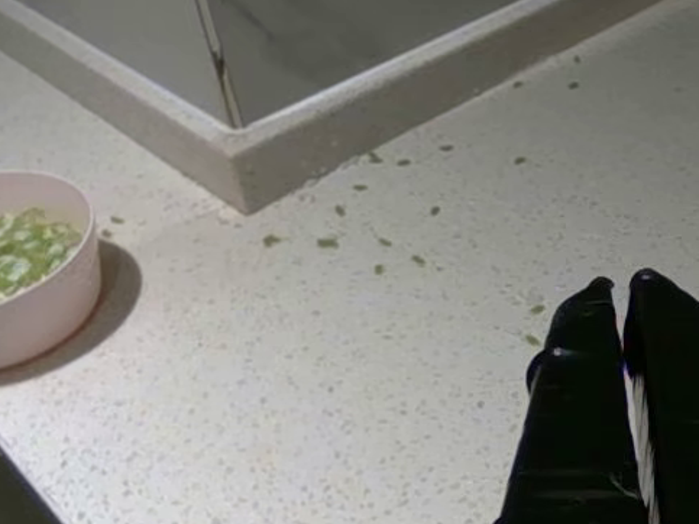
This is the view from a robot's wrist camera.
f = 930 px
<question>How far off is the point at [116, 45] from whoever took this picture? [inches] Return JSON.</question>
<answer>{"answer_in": 25}</answer>
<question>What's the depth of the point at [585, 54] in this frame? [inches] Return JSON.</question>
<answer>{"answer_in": 26}</answer>
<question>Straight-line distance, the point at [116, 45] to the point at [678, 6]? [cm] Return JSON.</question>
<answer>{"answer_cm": 41}</answer>
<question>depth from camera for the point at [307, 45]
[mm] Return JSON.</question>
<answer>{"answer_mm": 568}</answer>
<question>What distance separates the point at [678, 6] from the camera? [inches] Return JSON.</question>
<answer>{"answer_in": 28}</answer>
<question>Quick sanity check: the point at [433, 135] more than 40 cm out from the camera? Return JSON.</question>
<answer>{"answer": true}</answer>
